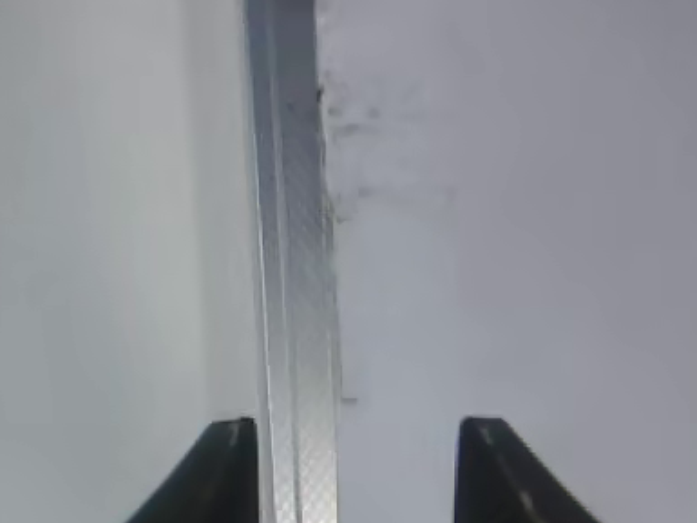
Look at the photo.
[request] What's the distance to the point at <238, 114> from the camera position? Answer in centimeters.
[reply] 22.6 cm
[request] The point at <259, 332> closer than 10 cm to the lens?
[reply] no
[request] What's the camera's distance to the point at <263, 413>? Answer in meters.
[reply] 0.238 m
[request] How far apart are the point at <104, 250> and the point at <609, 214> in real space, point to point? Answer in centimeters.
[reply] 13.1 cm
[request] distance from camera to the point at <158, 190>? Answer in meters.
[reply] 0.228 m
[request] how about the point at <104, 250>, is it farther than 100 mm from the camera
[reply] yes
